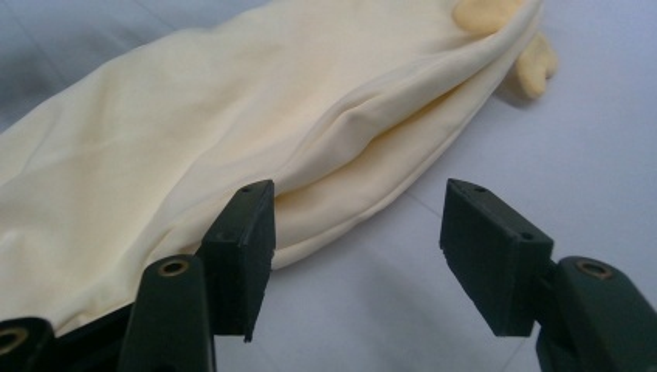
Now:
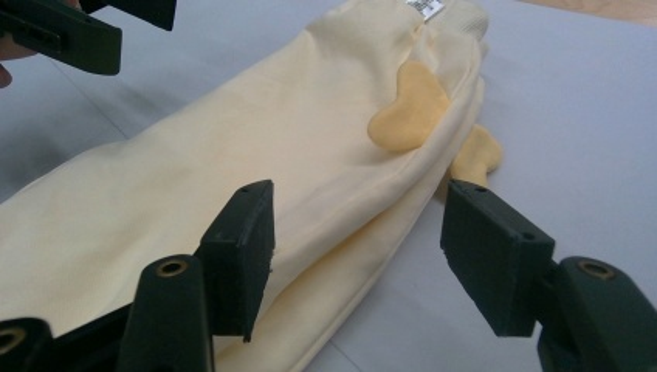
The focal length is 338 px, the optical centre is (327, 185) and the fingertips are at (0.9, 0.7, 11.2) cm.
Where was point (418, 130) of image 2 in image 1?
[496, 17]
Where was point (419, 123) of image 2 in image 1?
[496, 11]
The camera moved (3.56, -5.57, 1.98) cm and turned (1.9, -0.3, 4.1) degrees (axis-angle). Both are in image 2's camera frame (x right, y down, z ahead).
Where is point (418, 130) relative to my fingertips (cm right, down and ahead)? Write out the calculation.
Same point in image 1: (496, 17)
Lens distortion: small
Without the rotation = (496, 17) rotated by (-1.9, 0.3, -4.1) degrees = (484, 19)
Shift in y = 19 - 130 = -111 px
Pixels from centre = 19 - 185 = -166 px
Depth = (focal length * move down - pixels from centre * move ahead) / shift = (338 * (-5.57) - (-166) * 1.98) / (-111) = (-1882.66 - (-328.68)) / (-111) = -1553.98 / (-111) = 14.0 cm
Right of the camera = (x - centre x) * depth / focal length = (418 - 327) * 14.0 / 338 = 3.8 cm
Down from the camera = (y - centre y) * depth / focal length = (130 - 185) * 14.0 / 338 = -2.3 cm
Offset = (right, down, depth) - fingertips = (3.8, -2.3, 14.0) - (0.9, 0.7, 11.2) = (2.9, -3.0, 2.8) cm
Between the fingers? no
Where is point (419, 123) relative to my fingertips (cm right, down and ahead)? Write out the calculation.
Same point in image 1: (496, 11)
Lens distortion: small
Without the rotation = (496, 11) rotated by (-1.9, 0.3, -4.1) degrees = (483, 13)
Shift in y = 13 - 123 = -110 px
Pixels from centre = 13 - 185 = -172 px
Depth = (focal length * move down - pixels from centre * move ahead) / shift = (338 * (-5.57) - (-172) * 1.98) / (-110) = (-1882.66 - (-340.56)) / (-110) = -1542.1 / (-110) = 14.0 cm
Right of the camera = (x - centre x) * depth / focal length = (419 - 327) * 14.0 / 338 = 3.8 cm
Down from the camera = (y - centre y) * depth / focal length = (123 - 185) * 14.0 / 338 = -2.6 cm
Offset = (right, down, depth) - fingertips = (3.8, -2.6, 14.0) - (0.9, 0.7, 11.2) = (2.9, -3.3, 2.8) cm
Between the fingers? no
